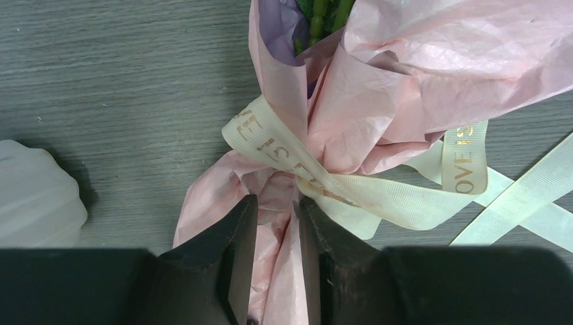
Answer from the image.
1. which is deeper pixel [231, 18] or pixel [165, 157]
Pixel [165, 157].
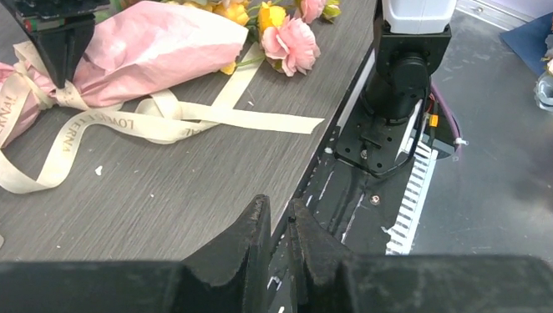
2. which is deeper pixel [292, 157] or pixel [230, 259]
Pixel [292, 157].
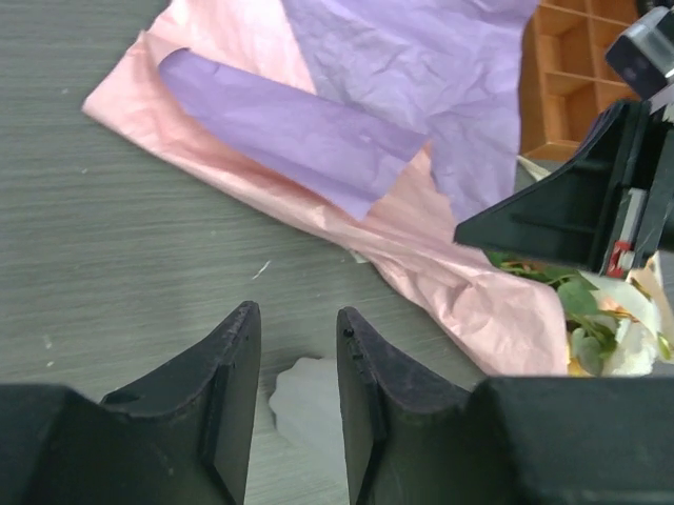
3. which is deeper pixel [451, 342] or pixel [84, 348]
Pixel [451, 342].
